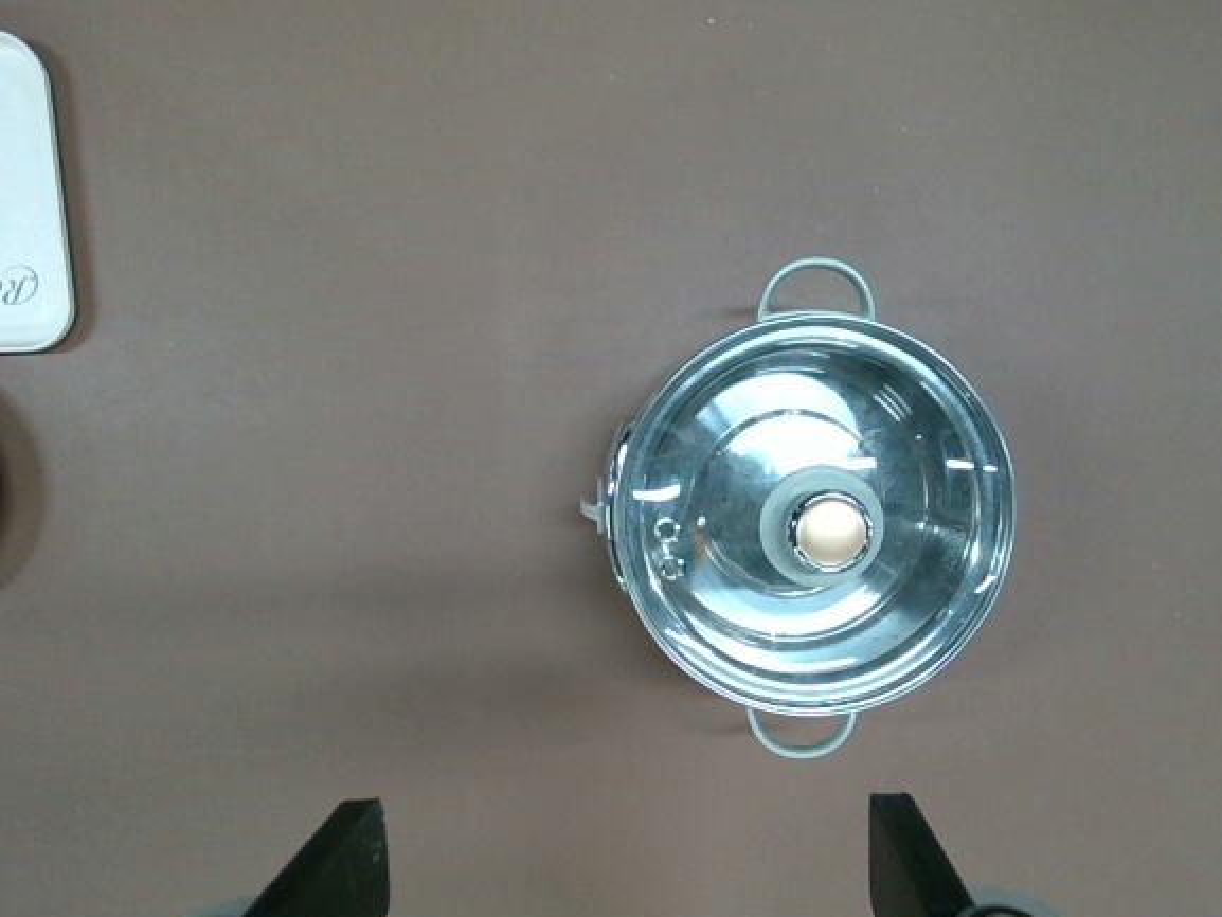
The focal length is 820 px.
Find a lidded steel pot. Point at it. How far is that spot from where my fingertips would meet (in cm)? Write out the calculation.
Where the fingertips would meet: pixel (629, 810), depth: about 16.4 cm
Lidded steel pot: pixel (814, 532), depth: about 44.7 cm
Ahead = object depth - fingertip depth = 44.7 - 16.4 = 28.3 cm
Right of the fingertips: about 8.2 cm
Down from the fingertips: about -4.8 cm
Distance = sqrt(ahead^2 + right^2 + down^2) = sqrt(28.3^2 + 8.2^2 + (-4.8)^2) = 29.9 cm
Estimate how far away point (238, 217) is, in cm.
59.8
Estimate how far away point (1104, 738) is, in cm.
65.0
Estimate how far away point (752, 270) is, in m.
0.610
